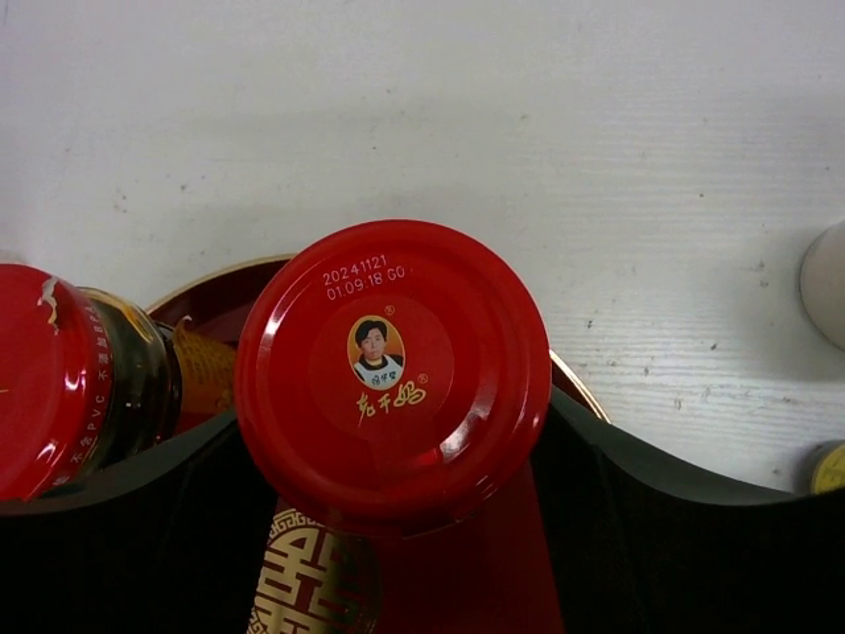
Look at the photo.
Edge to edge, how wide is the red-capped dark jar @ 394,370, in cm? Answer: 6
